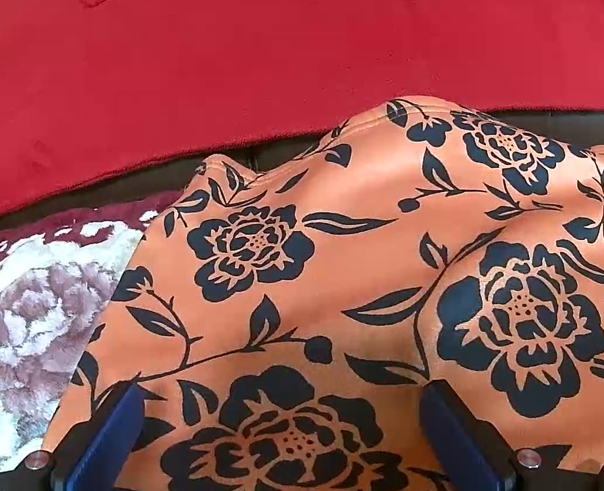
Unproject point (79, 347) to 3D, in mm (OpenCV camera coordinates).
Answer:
(-140, 61, 188)

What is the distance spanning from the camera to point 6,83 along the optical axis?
0.341 metres

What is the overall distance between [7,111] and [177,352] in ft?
1.491

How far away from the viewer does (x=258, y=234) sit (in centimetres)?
20.3

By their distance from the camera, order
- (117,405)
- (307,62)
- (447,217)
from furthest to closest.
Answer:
(307,62), (447,217), (117,405)

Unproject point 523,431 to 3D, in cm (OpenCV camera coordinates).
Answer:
(7.5, 5.9, 9.1)

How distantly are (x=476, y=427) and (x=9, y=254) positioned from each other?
41.1cm

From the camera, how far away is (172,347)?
14.6cm

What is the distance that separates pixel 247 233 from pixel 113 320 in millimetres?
90

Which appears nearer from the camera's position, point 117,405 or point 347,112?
point 117,405

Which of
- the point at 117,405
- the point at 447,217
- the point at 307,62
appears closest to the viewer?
the point at 117,405

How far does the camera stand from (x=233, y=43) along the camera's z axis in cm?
32.2

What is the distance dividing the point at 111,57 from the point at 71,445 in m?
0.404

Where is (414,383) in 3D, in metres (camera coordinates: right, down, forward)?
(0.040, 0.047, 0.115)

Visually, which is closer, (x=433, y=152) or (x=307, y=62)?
(x=433, y=152)

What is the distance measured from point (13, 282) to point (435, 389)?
31.8 centimetres

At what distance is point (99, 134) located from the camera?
33.9cm

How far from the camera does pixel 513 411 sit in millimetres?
97

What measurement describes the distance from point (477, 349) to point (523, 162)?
0.130m

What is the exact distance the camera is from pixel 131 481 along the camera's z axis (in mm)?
90

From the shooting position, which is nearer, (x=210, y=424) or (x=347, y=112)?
(x=210, y=424)

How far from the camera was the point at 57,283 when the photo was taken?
230mm

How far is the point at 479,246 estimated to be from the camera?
0.138 metres
